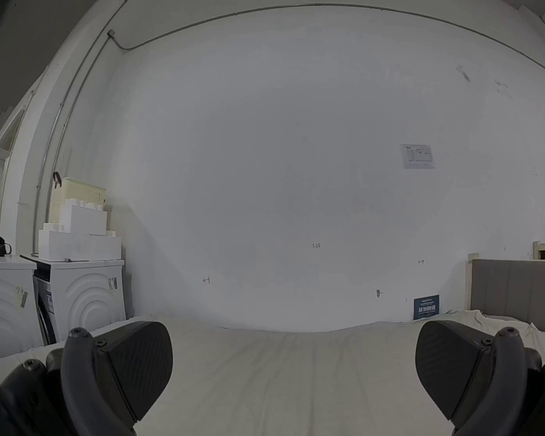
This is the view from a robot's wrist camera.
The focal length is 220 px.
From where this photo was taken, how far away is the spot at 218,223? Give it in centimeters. Depth: 128.1 centimeters.
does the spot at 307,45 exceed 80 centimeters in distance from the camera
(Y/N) Y
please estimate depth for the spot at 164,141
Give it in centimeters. Roughly 143.9 centimeters.
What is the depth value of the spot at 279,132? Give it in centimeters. About 129.3 centimeters from the camera.
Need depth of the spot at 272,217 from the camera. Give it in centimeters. 123.1 centimeters or so.
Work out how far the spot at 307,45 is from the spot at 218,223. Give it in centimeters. Roughly 149.0 centimeters in a straight line.
